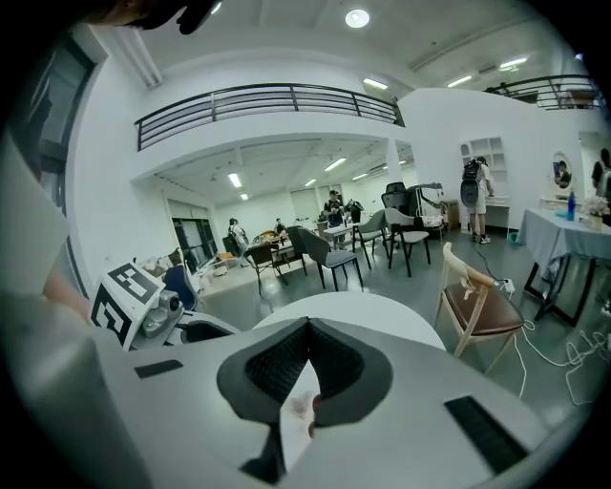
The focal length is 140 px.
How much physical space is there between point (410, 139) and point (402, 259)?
3.655 meters

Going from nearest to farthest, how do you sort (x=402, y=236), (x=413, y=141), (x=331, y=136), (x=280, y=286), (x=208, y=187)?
1. (x=402, y=236)
2. (x=280, y=286)
3. (x=331, y=136)
4. (x=413, y=141)
5. (x=208, y=187)

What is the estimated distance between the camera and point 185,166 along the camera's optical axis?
239.9cm

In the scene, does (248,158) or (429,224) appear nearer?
(429,224)

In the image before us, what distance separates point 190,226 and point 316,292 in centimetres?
487.0

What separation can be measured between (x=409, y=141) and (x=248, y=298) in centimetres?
551.1

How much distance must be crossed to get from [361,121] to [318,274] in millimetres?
3452

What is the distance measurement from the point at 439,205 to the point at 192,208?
7126 mm

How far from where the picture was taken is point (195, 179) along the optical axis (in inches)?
125.53

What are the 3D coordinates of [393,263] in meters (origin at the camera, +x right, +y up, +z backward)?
(1.313, -0.264, -1.993)

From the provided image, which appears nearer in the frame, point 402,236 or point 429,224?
point 402,236

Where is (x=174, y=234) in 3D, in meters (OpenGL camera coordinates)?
(-3.240, 0.276, -2.776)

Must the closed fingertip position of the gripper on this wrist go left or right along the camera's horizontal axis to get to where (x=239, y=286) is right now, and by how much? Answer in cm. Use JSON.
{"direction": "left", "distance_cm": 131.8}

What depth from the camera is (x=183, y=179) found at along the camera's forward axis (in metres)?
2.912

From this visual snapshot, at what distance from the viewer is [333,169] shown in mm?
4894

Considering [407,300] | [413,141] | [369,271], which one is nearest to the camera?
[407,300]

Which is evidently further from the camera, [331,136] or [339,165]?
[339,165]

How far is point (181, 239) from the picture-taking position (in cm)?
350.1

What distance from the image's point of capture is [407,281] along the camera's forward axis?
1.499 m

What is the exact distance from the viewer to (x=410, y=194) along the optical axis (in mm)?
2135

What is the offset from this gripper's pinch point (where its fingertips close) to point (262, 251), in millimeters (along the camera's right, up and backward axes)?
(-615, -29, -1828)

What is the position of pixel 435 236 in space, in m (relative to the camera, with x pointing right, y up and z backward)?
(2.632, 0.193, -2.377)

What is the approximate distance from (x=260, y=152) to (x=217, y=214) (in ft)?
9.410

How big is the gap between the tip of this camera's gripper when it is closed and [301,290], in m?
1.911

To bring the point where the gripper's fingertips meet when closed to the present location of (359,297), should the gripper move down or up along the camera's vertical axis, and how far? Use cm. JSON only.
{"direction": "down", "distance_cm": 12.5}

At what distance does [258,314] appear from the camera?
1605 mm

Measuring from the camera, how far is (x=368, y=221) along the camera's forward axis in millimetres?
1848
